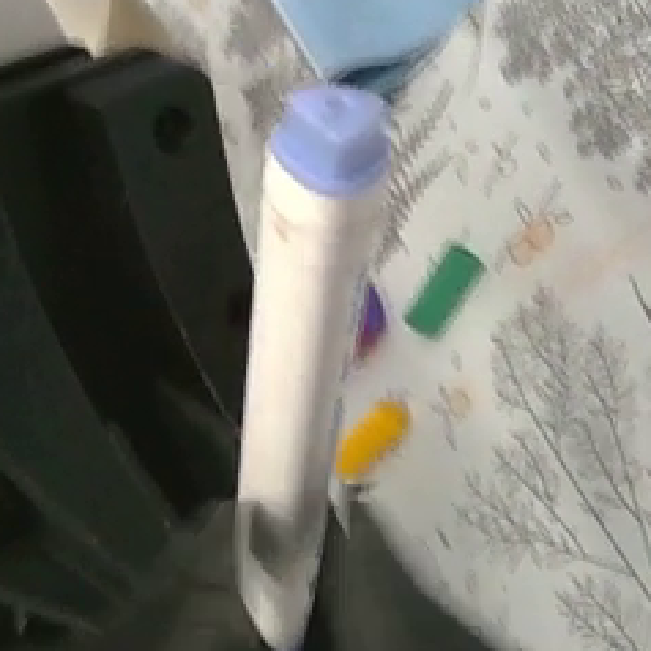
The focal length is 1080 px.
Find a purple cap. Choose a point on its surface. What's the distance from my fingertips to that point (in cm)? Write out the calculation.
Where the fingertips would meet: at (294, 525), depth ~ 14.9 cm
Purple cap: at (332, 140), depth ~ 10.7 cm
Ahead = object depth - fingertip depth = 10.7 - 14.9 = -4.2 cm
Right of the fingertips ~ 0.4 cm
Down from the fingertips ~ -4.4 cm
Straight-line distance = sqrt(ahead**2 + right**2 + down**2) = sqrt((-4.2)**2 + 0.4**2 + (-4.4)**2) = 6.1 cm
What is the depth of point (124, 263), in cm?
17.6
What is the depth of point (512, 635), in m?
0.301
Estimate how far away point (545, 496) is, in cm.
30.4
